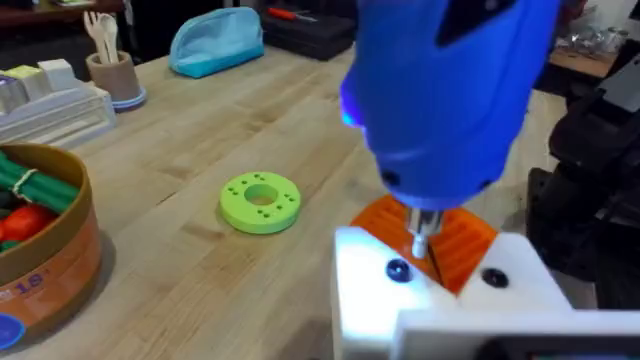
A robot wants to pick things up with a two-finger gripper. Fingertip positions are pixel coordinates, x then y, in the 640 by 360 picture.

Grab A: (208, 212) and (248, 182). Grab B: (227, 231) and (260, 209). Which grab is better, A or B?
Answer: B

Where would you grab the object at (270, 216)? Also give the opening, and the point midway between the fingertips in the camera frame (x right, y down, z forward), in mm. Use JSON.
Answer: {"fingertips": [[249, 245], [259, 203]], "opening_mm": 64, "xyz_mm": [-66, 42, 388]}

